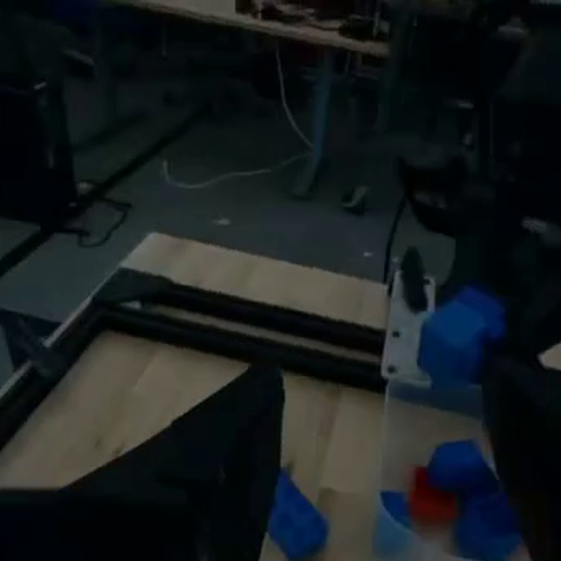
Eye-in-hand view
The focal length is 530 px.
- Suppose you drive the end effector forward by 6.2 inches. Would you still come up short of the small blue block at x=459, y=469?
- yes
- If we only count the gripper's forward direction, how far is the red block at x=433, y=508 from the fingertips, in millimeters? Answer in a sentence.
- The fingertips would draw level with the red block at x=433, y=508 after a forward move of 223 millimeters.
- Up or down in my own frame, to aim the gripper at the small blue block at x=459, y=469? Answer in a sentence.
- For pointing at the small blue block at x=459, y=469, the required vertical shift in the gripper's frame is down.
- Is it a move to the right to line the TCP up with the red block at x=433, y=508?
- yes
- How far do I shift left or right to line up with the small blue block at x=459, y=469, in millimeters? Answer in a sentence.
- To be in line with the small blue block at x=459, y=469, the fingertips should slide 76 millimeters right.
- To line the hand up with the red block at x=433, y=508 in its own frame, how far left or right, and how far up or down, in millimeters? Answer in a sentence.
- The in-plane displacement from the gripper axis to the red block at x=433, y=508 amounts to 59 millimeters right and 232 millimeters down.
